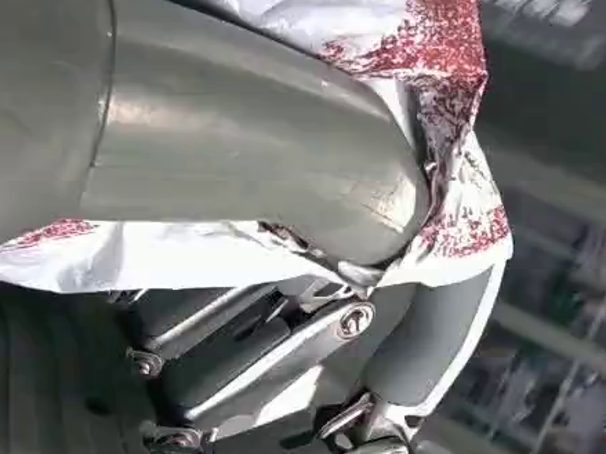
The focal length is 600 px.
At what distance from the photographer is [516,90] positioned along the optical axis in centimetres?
32.4

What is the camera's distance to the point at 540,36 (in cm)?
32.4

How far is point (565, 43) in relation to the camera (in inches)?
12.47

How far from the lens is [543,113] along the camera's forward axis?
31.6 centimetres

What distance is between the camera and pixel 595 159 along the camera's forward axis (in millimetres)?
299

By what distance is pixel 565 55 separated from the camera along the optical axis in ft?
1.035
